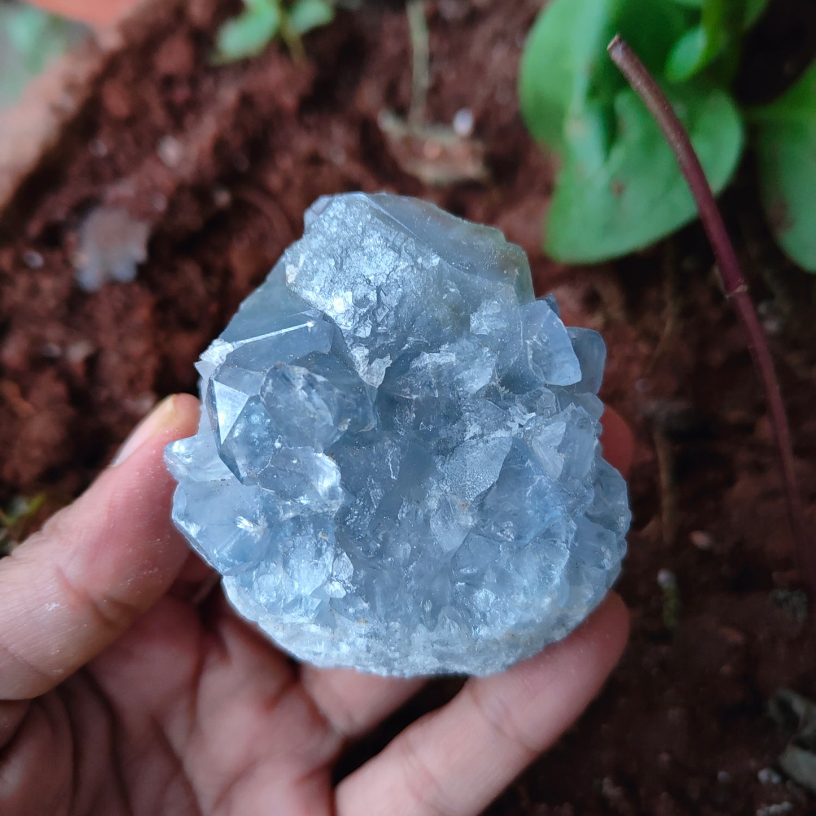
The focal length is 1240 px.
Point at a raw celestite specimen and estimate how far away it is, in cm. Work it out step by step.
Pixel: (402, 451)
Opposite edges: (334, 196), (464, 670)
Size in the image = √((464 − 334)² + (670 − 196)²) = 492 px
Actual size ≈ 7.0 cm
Depth = focal length × actual size / size in the image = 1240 × 7.0 / 492 = 17.6 cm
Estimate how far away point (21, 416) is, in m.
0.247
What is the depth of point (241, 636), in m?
0.228
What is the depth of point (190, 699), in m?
0.217
